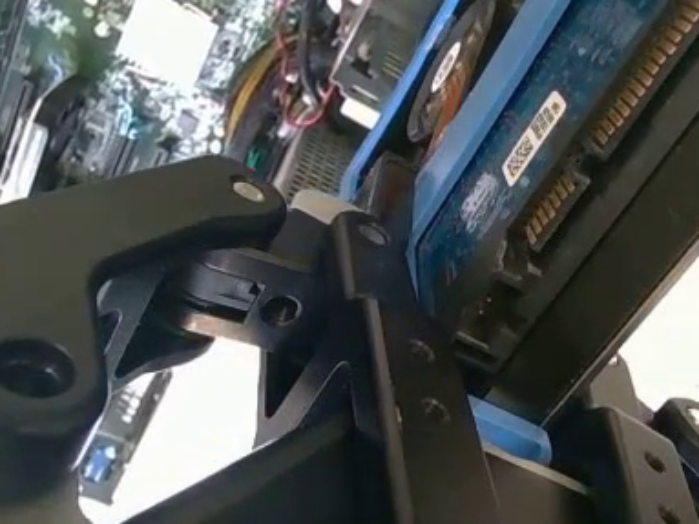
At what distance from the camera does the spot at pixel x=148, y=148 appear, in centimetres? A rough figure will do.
Estimated at 46 cm.
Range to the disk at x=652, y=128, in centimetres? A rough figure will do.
About 9 cm.
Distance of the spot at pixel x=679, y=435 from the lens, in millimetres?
It's 112 mm away.
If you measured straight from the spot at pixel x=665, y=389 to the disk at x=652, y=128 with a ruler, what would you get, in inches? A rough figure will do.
They're about 21 in apart.
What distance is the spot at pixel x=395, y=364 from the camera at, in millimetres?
It's 88 mm away.
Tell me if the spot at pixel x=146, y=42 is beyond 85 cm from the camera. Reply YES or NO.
NO
